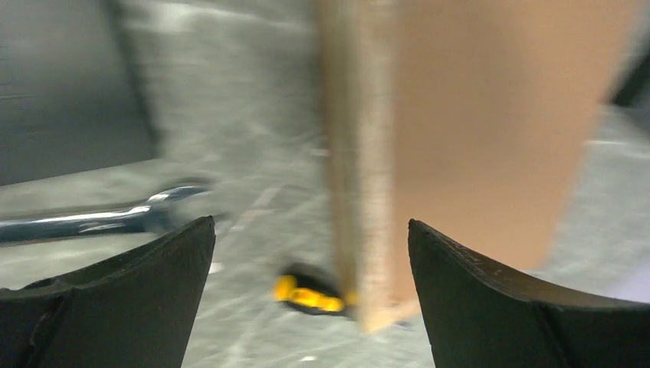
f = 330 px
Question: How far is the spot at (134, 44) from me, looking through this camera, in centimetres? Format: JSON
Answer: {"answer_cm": 17.3}

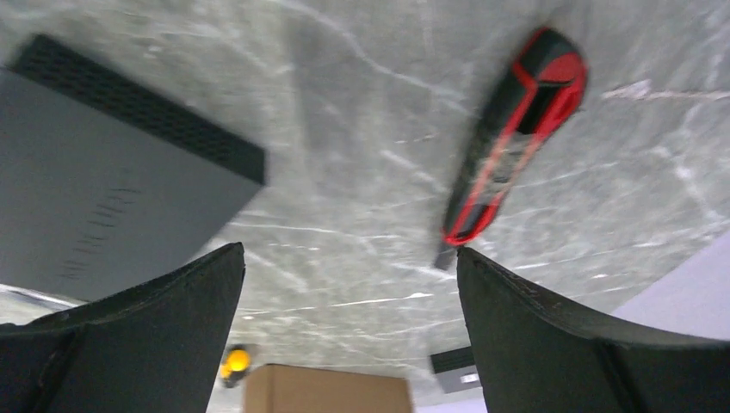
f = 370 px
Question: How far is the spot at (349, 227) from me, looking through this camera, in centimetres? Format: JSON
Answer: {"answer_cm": 25.8}

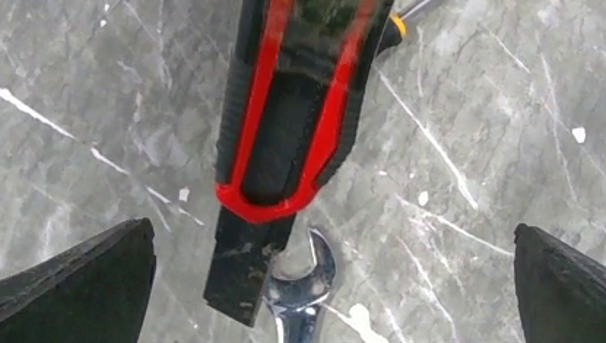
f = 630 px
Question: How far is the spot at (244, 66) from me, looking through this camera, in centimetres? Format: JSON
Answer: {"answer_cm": 13.7}

